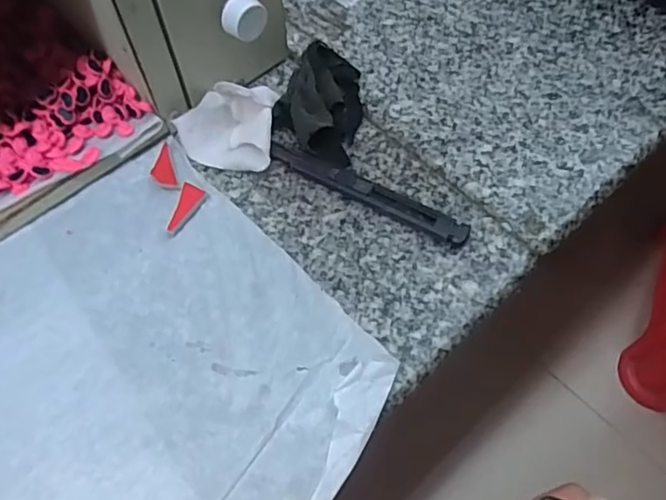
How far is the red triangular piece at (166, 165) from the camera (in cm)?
37.6
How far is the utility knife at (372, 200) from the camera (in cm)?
36.1
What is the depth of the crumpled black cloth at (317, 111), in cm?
39.0
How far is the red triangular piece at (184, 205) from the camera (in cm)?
35.9
